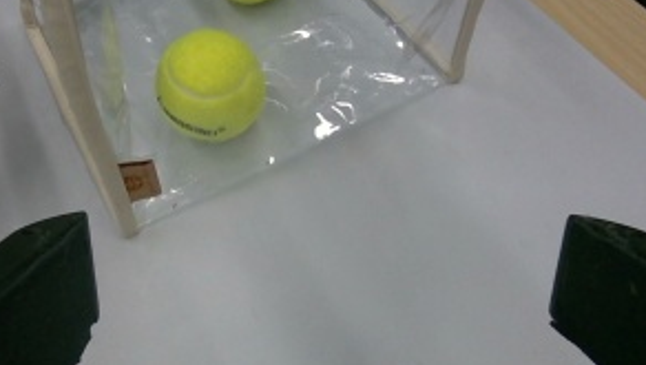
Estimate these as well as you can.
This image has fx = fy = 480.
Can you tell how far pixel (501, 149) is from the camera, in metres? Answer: 0.320 m
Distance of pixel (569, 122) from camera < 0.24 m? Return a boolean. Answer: False
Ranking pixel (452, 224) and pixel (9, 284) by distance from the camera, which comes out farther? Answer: Pixel (452, 224)
